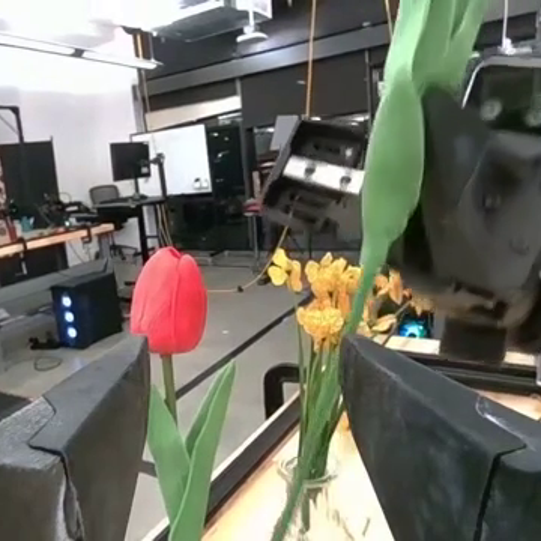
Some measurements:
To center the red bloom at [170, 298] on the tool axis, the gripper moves 2.3 cm left and 2.5 cm down.
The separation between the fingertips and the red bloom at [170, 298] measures 10.3 cm.
